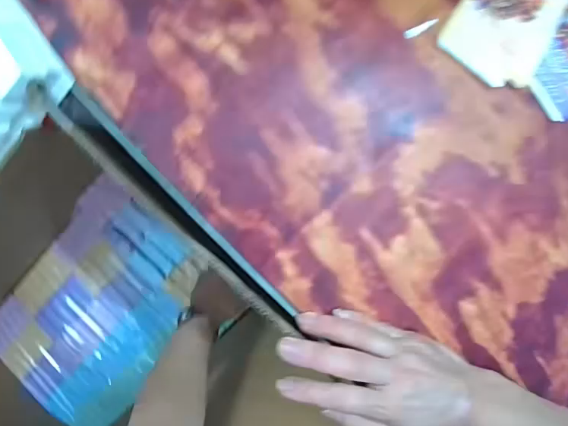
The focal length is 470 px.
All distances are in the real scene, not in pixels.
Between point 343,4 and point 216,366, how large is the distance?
1.543 feet

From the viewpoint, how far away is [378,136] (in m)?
0.342

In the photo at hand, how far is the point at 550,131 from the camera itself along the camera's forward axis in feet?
1.179

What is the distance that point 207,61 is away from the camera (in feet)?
1.072

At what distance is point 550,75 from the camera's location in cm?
35.0

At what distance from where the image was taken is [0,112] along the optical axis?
277mm

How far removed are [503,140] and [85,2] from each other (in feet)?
1.160

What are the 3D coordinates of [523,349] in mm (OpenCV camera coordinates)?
(211, 117, 361)

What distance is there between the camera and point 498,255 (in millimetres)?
354

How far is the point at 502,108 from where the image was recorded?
0.350 m

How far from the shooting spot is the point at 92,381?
0.810m

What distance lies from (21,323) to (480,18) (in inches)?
35.59

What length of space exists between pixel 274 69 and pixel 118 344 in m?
0.681

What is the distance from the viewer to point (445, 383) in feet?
1.000

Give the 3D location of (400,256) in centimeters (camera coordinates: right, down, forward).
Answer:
(8.7, 3.2, 34.4)

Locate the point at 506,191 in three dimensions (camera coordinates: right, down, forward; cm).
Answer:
(18.2, -2.0, 35.3)

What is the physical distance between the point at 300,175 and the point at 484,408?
0.221 meters
